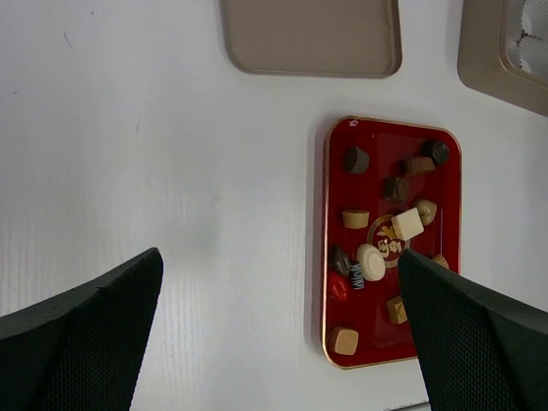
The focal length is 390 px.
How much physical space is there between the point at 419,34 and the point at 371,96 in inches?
3.94

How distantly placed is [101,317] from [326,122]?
1.013 ft

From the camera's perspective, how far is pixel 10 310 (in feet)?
0.912

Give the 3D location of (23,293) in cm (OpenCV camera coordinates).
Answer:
(-18.0, 6.3, 28.1)

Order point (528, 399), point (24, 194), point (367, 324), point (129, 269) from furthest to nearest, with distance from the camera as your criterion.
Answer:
point (367, 324) → point (24, 194) → point (129, 269) → point (528, 399)

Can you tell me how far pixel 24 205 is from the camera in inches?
11.12

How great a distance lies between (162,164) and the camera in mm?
318

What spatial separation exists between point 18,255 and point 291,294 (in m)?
0.219

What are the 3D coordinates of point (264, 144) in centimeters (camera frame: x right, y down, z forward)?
(-0.9, -5.5, 35.0)

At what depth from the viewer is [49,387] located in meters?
0.079

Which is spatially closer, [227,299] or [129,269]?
[129,269]

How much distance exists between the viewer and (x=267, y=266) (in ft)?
1.143

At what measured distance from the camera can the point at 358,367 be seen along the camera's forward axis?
1.176 ft

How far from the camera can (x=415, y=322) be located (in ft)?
0.421

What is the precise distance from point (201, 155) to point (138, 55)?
0.305 feet

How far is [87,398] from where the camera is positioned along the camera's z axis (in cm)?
9.4

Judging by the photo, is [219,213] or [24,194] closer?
[24,194]

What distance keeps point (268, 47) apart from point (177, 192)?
0.155 m

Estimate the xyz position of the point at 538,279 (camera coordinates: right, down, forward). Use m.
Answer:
(0.343, 0.096, 0.482)

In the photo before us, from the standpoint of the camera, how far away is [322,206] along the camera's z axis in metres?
0.368

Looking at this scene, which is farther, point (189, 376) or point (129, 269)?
point (189, 376)

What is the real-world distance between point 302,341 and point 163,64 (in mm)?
273

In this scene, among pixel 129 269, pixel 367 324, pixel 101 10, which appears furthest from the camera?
pixel 367 324
